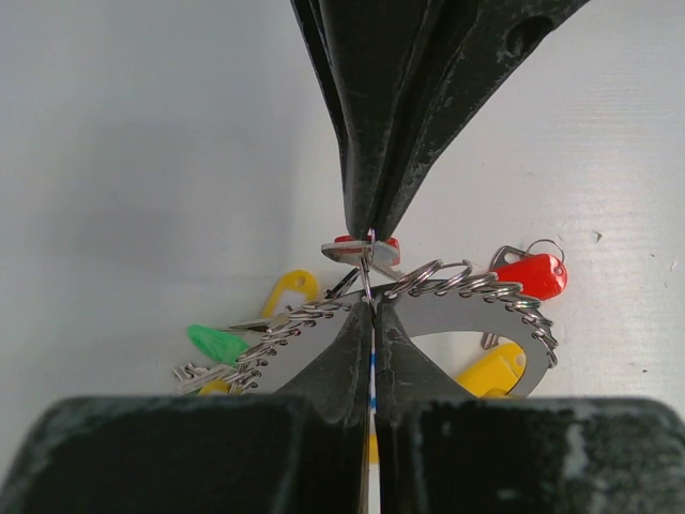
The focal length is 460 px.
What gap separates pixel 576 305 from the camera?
218mm

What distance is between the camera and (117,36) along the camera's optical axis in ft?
0.985

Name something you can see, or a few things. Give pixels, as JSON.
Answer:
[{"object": "thin silver metal split ring", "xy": [369, 273]}]

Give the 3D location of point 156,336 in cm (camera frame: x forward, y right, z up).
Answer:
(24.6, -9.5, -4.1)

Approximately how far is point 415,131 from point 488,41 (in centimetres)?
2.7

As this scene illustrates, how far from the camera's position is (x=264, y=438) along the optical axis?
0.107 feet

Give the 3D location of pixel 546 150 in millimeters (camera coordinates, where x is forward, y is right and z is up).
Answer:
(240, 110, 57)

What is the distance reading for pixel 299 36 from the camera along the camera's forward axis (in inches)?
11.05

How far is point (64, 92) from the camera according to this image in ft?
0.967

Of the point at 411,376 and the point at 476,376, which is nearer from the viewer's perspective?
the point at 411,376

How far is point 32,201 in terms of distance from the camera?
0.278 m

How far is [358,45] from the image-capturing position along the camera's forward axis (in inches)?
3.26

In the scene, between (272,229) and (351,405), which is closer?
(351,405)

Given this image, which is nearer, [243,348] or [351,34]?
[351,34]

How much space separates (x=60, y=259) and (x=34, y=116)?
0.314 feet

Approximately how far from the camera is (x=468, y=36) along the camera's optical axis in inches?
3.15

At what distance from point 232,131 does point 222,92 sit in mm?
27

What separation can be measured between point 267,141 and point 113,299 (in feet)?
0.388
